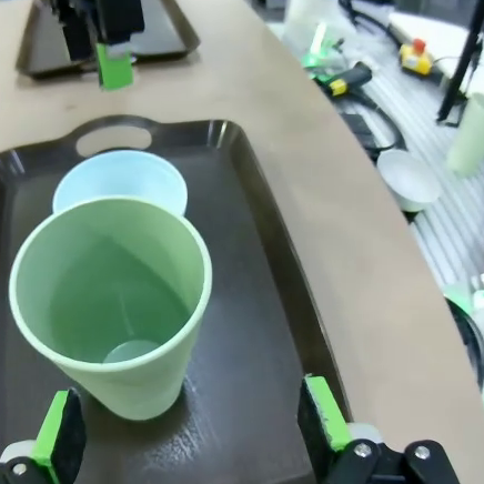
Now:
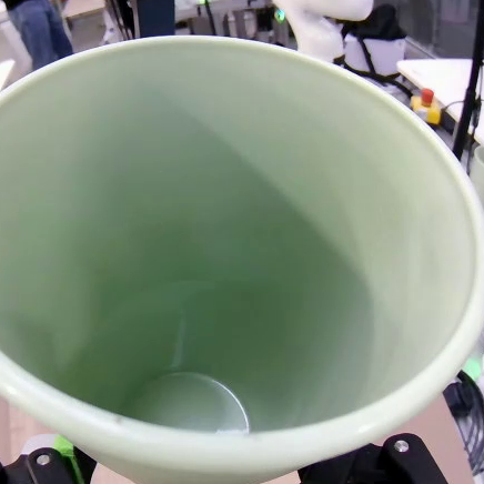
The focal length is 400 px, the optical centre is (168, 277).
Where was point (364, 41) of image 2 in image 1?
[351, 1]
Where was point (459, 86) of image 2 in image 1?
[453, 44]
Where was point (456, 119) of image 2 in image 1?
[447, 73]
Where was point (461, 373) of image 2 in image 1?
[455, 306]
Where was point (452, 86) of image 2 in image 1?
[445, 42]
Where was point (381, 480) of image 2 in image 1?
on the gripper
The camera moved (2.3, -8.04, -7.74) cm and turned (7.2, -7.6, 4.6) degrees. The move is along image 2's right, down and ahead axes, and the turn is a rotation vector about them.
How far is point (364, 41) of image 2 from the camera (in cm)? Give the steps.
In image 1: (351, 1)
Lens distortion: too large to triangulate
Depth: about 181.6 cm
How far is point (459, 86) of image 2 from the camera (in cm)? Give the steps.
In image 1: (453, 44)
Lens distortion: too large to triangulate
Depth: about 88.4 cm
